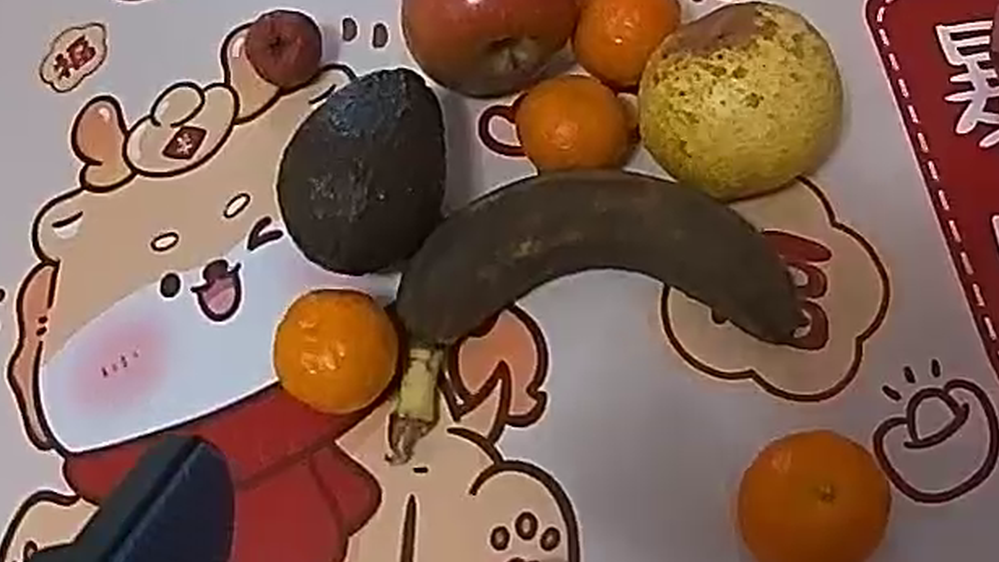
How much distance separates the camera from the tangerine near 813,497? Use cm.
It's 26.6 centimetres away.
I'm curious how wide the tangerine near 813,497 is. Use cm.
Looks like 4.5 centimetres.
